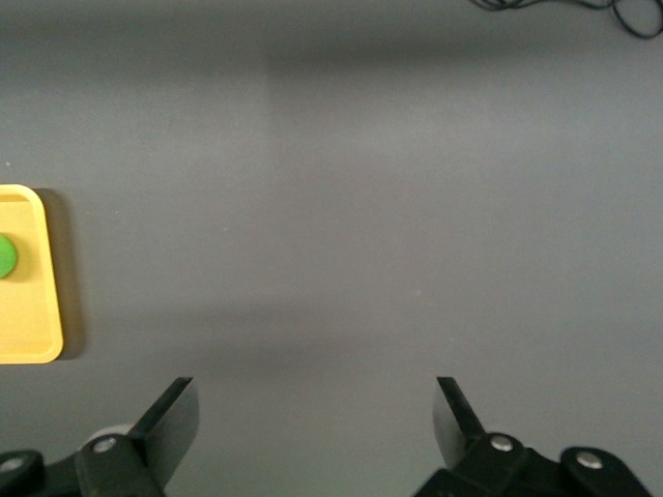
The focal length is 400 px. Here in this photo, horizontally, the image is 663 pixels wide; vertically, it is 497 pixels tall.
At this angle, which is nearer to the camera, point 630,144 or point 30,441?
point 630,144

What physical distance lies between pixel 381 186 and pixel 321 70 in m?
0.174

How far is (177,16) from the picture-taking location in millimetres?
531

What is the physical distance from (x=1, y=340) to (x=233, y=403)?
369mm

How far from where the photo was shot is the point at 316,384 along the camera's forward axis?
0.599 m

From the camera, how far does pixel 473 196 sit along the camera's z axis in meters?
0.546

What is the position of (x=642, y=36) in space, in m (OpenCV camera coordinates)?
(0.391, -0.271, 0.505)

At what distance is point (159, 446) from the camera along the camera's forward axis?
120mm

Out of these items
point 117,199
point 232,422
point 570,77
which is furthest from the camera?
point 232,422

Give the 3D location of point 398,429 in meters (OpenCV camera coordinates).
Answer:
(0.097, 0.271, 0.603)

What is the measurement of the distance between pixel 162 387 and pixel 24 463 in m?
0.570

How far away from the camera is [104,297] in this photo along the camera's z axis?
0.596m

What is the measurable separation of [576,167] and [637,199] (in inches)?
3.72

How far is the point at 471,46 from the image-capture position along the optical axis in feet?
1.697

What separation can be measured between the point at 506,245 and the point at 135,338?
0.559 meters

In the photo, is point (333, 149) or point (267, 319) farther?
point (267, 319)

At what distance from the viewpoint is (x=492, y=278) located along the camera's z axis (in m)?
0.561

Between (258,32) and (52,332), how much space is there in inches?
20.45

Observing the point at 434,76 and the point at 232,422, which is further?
the point at 232,422

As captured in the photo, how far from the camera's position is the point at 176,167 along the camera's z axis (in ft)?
1.841

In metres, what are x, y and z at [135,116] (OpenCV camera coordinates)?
(-0.277, -0.186, 0.554)

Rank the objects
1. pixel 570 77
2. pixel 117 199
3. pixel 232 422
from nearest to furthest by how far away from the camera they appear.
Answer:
pixel 570 77
pixel 117 199
pixel 232 422

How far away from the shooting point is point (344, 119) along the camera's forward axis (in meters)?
0.540
